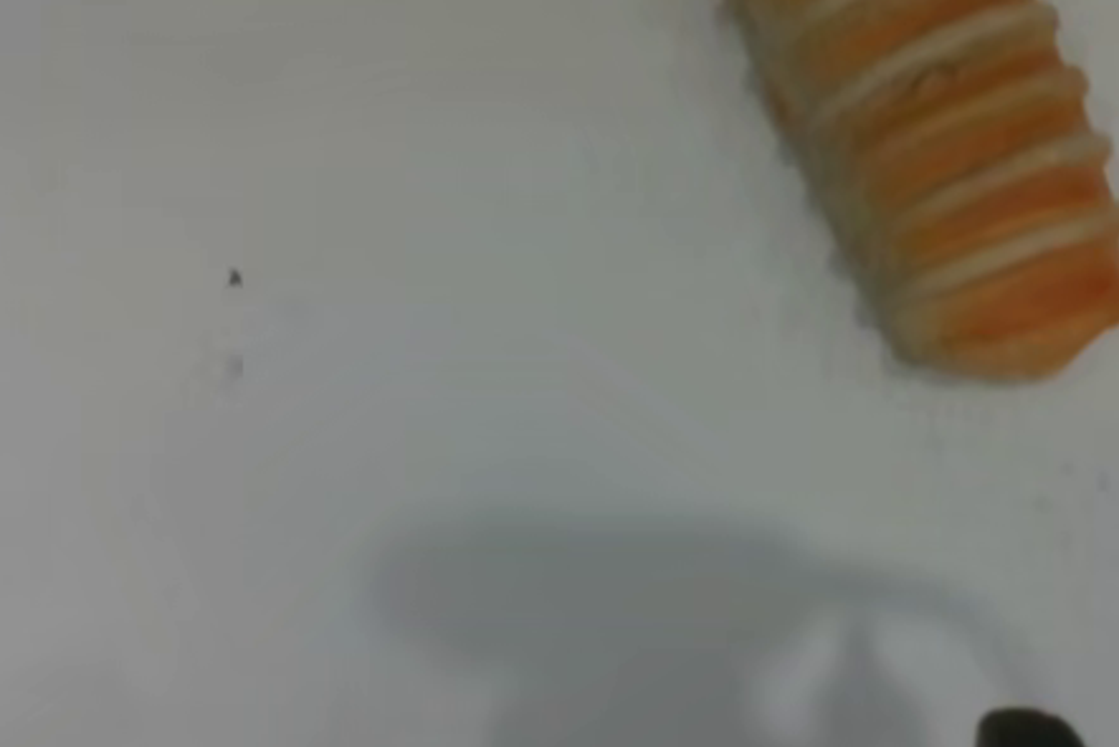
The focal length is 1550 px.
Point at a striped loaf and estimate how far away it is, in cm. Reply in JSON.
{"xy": [900, 34], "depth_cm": 30.9}
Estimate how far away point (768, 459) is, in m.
0.349
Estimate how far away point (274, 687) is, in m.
0.332
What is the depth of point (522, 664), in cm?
33.7
